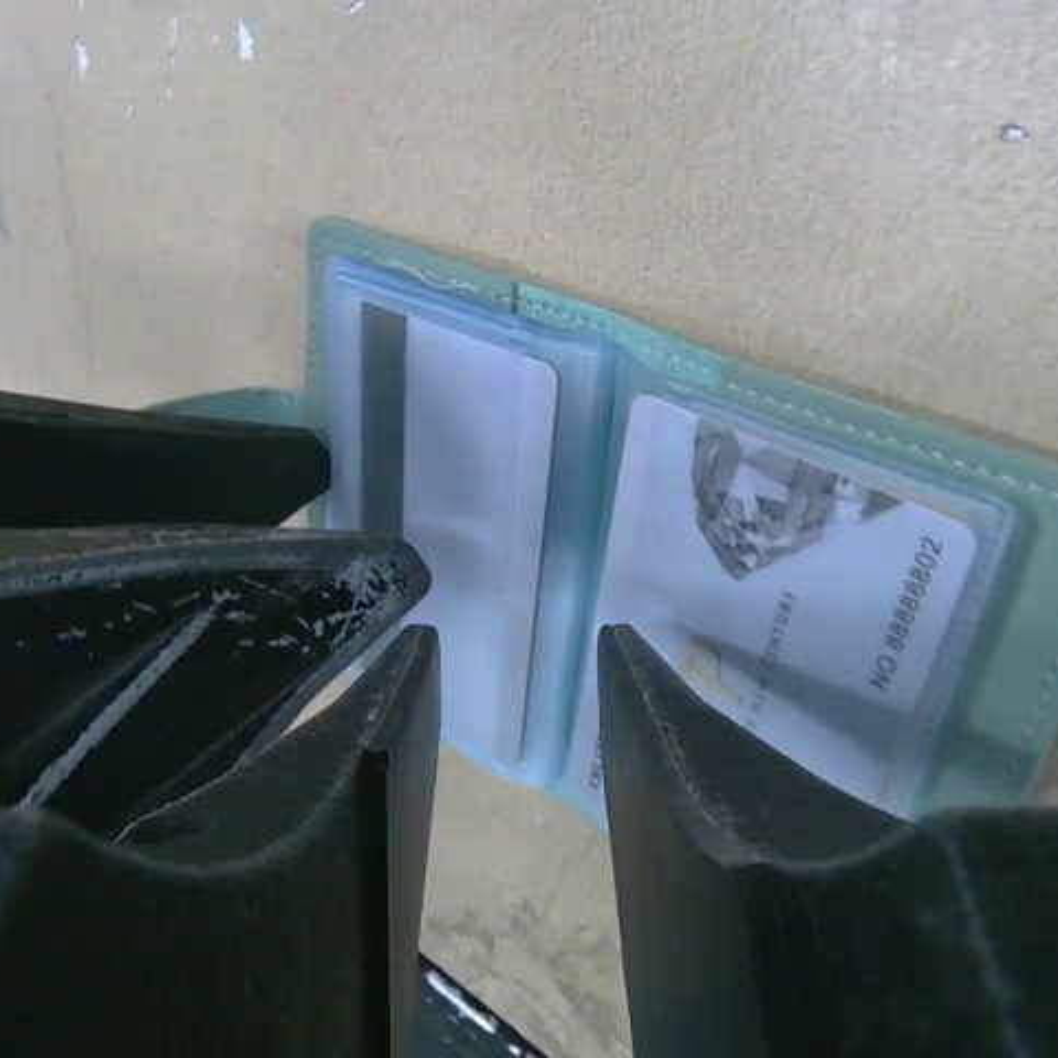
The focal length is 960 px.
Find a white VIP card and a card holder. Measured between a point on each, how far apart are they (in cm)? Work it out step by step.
White VIP card: at (792, 560), depth ≈ 14.0 cm
Card holder: at (869, 567), depth ≈ 13.3 cm
Offset in the image plane ≈ 0.9 cm
Depth offset = 14.0 − 13.3 = 0.7 cm
Total distance = √(offset in the image plane² + depth offset²) = √(0.9² + 0.7²) = 1.1 cm
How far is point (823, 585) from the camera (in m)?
0.138
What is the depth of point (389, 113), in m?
0.175
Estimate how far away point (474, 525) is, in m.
0.180
